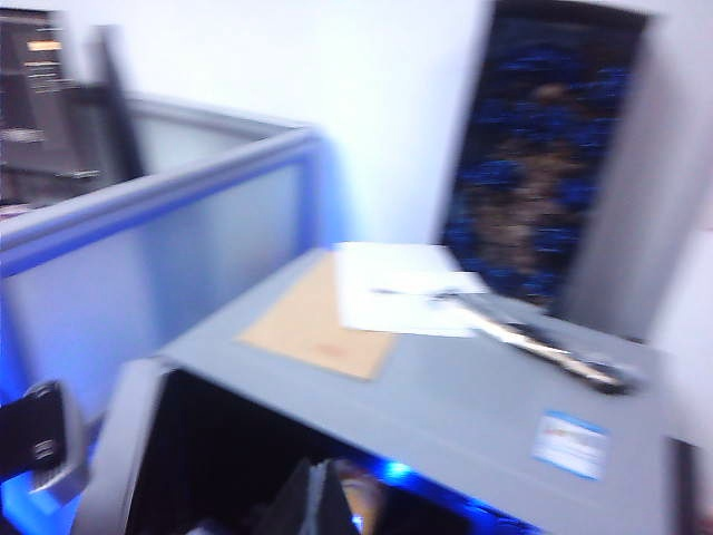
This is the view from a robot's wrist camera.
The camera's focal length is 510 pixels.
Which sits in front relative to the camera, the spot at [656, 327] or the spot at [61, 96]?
The spot at [656, 327]

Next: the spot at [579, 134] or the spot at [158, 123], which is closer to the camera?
The spot at [579, 134]

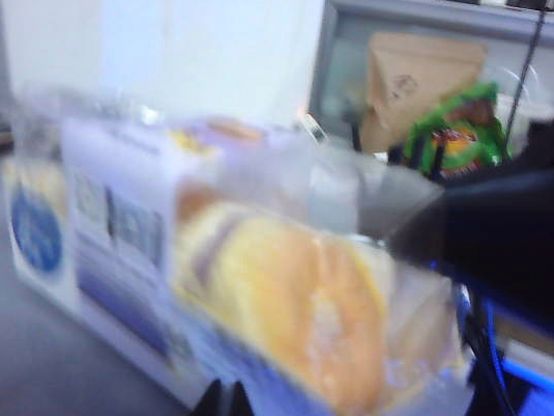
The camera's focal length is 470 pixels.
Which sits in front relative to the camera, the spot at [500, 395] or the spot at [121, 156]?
The spot at [121, 156]

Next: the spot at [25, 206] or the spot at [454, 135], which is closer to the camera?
The spot at [25, 206]

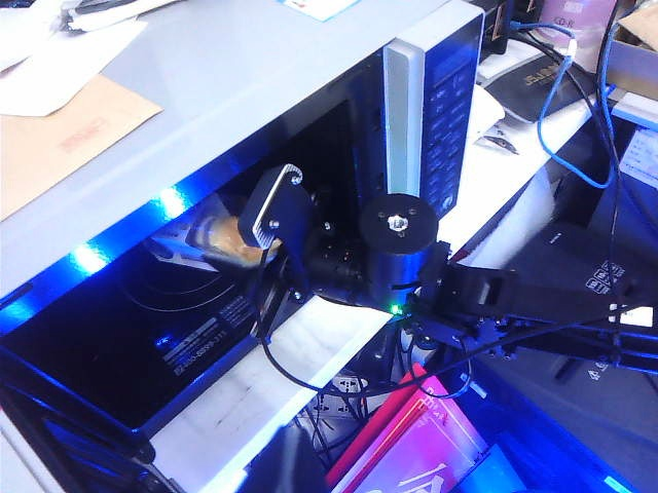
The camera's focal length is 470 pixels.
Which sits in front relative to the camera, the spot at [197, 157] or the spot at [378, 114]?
The spot at [197, 157]

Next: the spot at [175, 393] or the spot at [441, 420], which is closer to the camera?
The spot at [175, 393]

